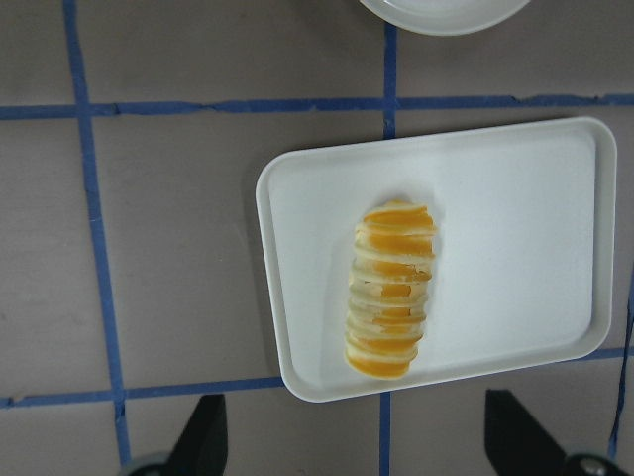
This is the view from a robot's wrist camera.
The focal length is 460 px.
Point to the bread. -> (390, 292)
